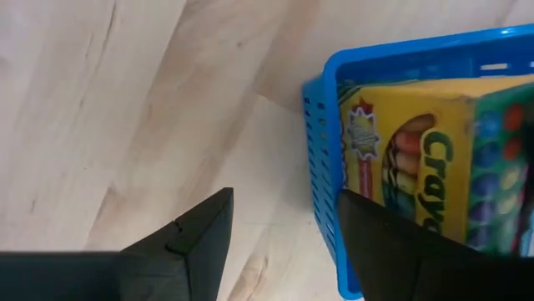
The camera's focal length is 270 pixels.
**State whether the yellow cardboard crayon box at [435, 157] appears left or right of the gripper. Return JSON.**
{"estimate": "right"}

